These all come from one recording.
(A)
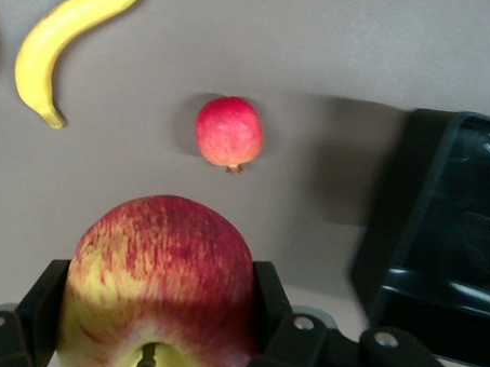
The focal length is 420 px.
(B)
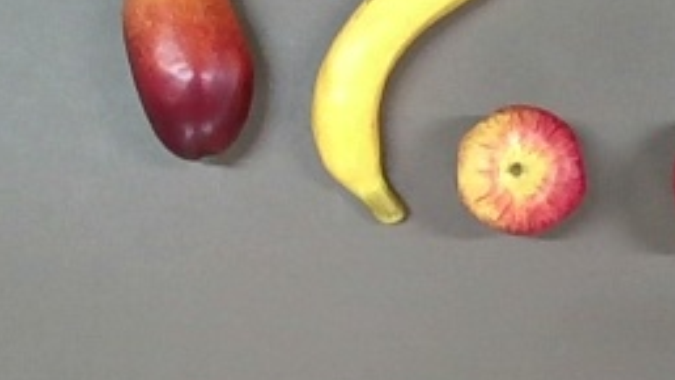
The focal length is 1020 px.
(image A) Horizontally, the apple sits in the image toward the left.
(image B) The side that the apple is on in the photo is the right.
